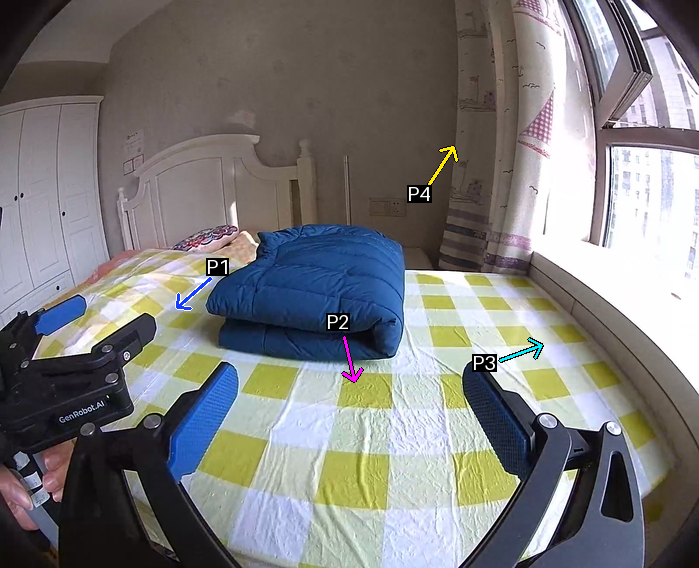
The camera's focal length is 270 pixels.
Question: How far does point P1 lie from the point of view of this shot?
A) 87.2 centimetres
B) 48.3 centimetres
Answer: B

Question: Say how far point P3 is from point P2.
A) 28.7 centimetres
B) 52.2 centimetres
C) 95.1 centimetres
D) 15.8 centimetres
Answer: A

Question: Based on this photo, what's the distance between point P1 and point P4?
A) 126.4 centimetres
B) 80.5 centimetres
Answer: A

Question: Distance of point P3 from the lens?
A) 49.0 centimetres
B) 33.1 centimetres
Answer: B

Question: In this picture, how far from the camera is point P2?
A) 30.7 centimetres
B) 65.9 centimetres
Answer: A

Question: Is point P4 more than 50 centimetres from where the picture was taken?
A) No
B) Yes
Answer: B

